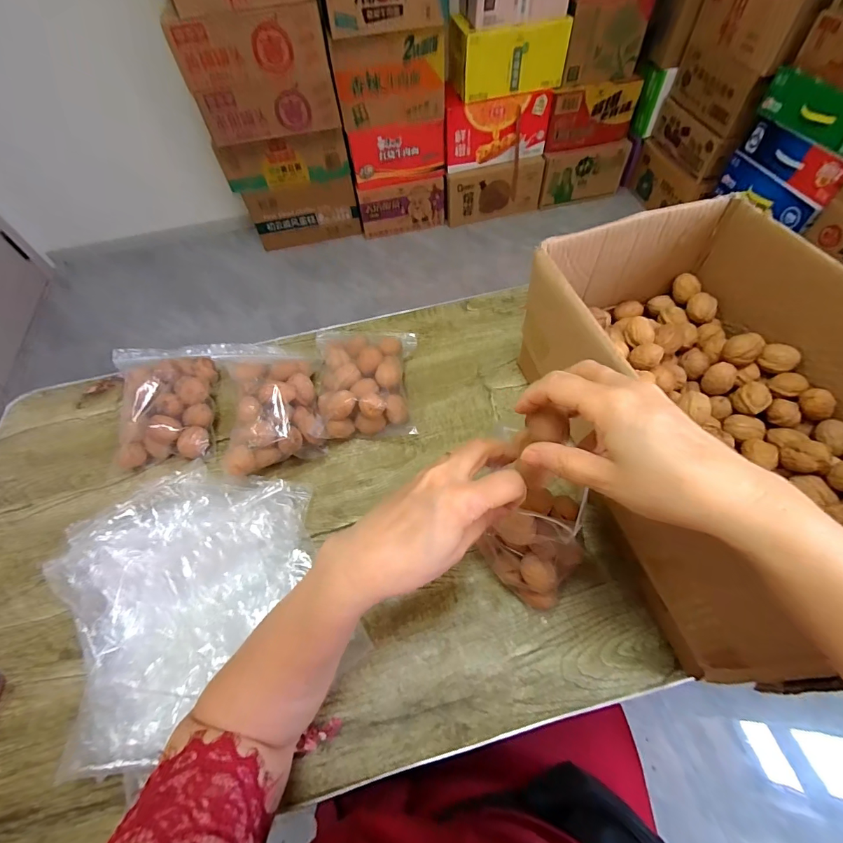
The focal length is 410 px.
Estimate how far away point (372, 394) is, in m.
0.52
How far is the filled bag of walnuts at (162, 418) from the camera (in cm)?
54.4
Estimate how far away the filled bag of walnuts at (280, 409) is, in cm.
51.2
